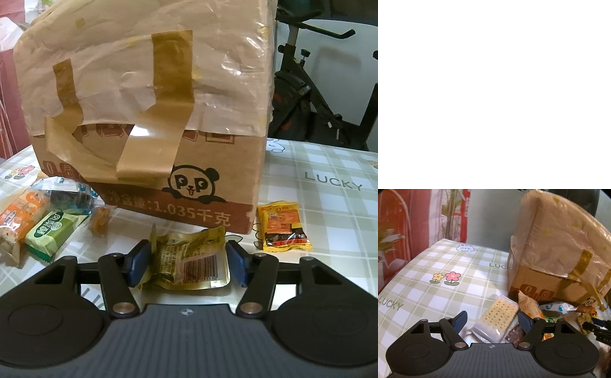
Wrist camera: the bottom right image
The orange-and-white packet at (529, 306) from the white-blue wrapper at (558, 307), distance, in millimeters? ~56 millimeters
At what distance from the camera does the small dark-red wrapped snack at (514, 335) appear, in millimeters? ~177 millimeters
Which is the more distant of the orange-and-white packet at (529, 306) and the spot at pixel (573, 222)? the orange-and-white packet at (529, 306)
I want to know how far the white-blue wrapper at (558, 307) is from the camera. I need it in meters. ~0.172 meters
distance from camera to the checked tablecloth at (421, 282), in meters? ~0.231 meters
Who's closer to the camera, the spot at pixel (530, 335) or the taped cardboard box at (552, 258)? the spot at pixel (530, 335)
